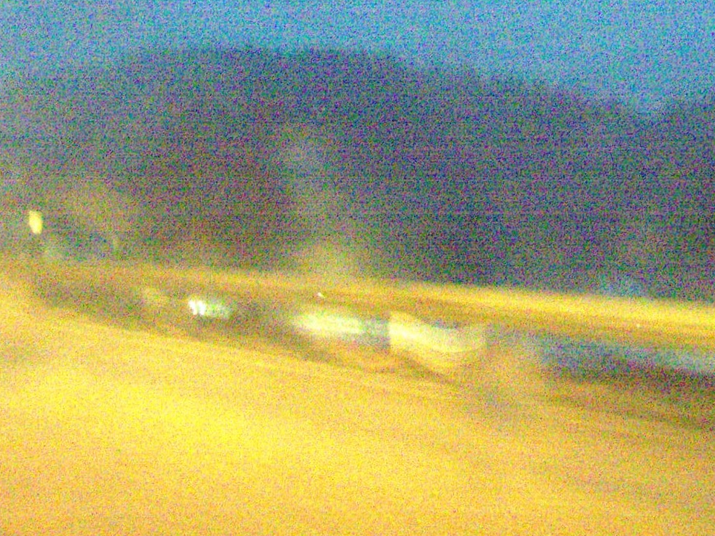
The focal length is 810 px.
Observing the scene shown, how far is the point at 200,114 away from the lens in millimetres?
34814

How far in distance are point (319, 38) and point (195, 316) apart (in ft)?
99.0

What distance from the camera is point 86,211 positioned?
2419 inches

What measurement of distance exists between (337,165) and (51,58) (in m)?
1.72

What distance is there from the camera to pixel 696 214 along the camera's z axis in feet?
66.8

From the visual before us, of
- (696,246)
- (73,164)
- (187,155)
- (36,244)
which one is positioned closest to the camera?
(73,164)

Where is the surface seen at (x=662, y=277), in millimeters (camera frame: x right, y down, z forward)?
(2267, 64, 6068)

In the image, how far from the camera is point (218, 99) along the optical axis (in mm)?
33917

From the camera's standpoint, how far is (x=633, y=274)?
242 inches

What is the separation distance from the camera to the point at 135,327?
3144 centimetres

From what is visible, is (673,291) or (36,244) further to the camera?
(36,244)

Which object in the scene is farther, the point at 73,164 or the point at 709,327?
the point at 709,327

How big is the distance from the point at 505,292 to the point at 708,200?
50.9 ft

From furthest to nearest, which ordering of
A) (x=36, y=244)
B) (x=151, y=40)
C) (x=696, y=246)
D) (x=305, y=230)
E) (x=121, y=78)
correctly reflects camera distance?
(x=36, y=244), (x=305, y=230), (x=696, y=246), (x=121, y=78), (x=151, y=40)

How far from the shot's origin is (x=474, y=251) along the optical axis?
5116cm

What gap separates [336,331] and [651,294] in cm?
2183

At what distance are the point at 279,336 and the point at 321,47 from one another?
28.4 meters

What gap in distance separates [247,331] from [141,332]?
13.9 ft

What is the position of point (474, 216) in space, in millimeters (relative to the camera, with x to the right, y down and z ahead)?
(7441, -3207, 51300)

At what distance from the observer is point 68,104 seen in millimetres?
3304

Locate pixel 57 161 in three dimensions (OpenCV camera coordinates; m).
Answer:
(-1.26, -0.43, 3.38)

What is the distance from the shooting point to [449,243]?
51.4 metres

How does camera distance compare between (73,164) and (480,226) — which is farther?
(480,226)
